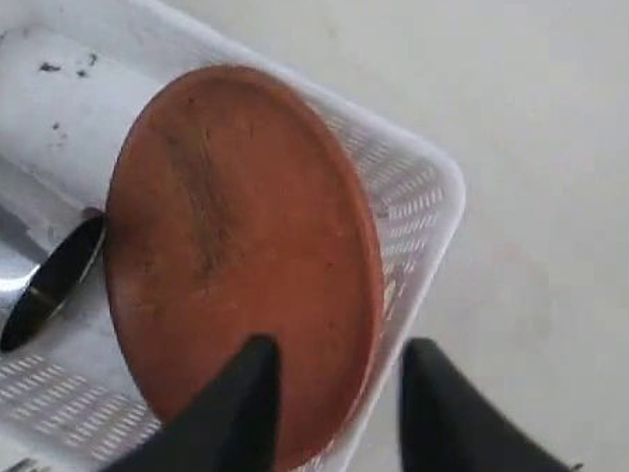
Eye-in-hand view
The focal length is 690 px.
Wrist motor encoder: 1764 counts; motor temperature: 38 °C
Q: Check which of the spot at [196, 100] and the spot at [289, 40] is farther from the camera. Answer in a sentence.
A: When the spot at [196, 100] and the spot at [289, 40] are compared by camera distance, the farther is the spot at [289, 40].
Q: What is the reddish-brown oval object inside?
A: The white basket
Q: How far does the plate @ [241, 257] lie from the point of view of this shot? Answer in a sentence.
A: The plate @ [241, 257] has a depth from the camera of 22.7cm.
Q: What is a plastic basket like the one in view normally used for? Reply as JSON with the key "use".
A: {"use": "holding and storing items"}
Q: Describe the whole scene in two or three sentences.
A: A white plastic basket with slotted sides sits on a pale surface. It holds a large reddish-brown oval item and a smaller dark, shiny one. Two blurry dark gripper fingers show at the bottom of the view.
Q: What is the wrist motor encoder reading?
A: 1764 counts
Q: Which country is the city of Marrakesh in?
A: Marrakesh is in Morocco.
